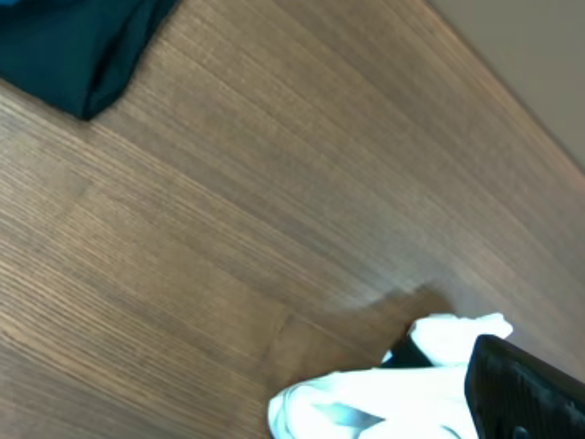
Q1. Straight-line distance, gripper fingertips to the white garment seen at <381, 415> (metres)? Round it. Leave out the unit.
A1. 0.30

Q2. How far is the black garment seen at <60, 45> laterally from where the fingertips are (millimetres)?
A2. 80 left

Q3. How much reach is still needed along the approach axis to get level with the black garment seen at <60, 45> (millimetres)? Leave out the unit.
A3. 195

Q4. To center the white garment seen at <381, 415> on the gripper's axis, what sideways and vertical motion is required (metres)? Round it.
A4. 0.11 right, 0.22 down

